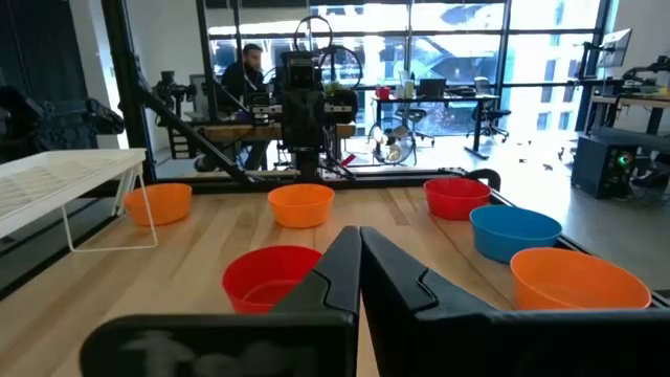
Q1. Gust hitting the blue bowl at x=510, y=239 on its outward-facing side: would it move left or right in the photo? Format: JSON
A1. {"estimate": "left"}

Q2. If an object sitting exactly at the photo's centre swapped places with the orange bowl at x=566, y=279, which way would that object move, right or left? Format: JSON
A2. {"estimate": "right"}

